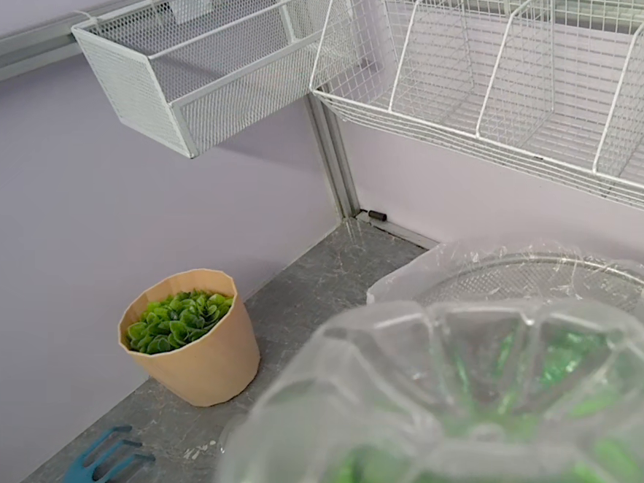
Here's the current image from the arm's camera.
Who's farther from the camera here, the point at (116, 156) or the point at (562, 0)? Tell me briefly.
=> The point at (116, 156) sits farther back.
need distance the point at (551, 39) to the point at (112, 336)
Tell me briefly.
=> About 662 mm.
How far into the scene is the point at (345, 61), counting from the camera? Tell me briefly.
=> I'd say 688 mm.
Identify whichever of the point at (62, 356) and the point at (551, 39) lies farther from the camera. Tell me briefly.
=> Looks like the point at (62, 356).
